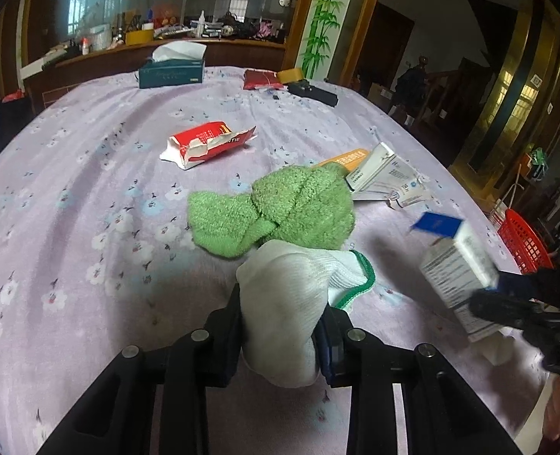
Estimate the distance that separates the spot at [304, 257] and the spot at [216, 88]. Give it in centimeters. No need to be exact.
around 45 cm
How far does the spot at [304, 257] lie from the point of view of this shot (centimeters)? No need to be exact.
around 11 cm
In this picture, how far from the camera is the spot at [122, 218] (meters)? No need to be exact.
around 0.16 m
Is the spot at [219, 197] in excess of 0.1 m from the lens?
yes
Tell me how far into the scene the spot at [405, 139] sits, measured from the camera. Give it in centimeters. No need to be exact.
around 43 cm
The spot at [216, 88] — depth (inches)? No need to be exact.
around 16 in
